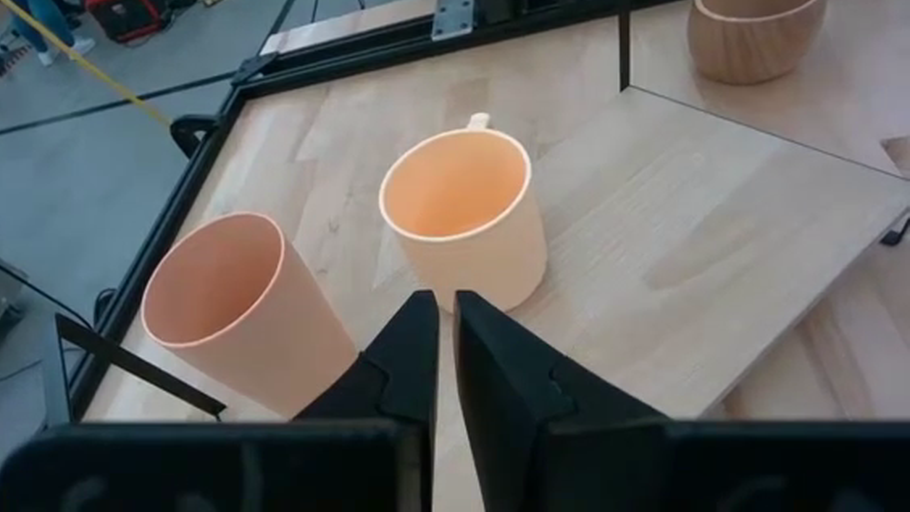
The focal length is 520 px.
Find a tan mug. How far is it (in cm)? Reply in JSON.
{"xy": [460, 212], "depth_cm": 34.3}
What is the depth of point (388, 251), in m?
0.455
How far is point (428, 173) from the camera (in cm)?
32.5
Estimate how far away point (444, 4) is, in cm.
67.5
